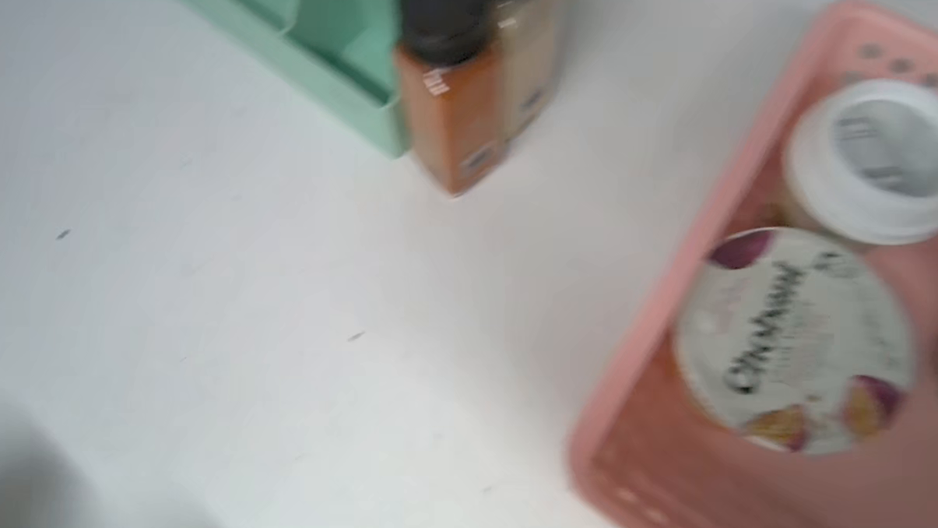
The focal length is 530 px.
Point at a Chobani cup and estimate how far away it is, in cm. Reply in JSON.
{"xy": [793, 353], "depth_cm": 22.3}
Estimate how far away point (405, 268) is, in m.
0.304
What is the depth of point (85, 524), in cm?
27.1
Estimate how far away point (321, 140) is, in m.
0.331
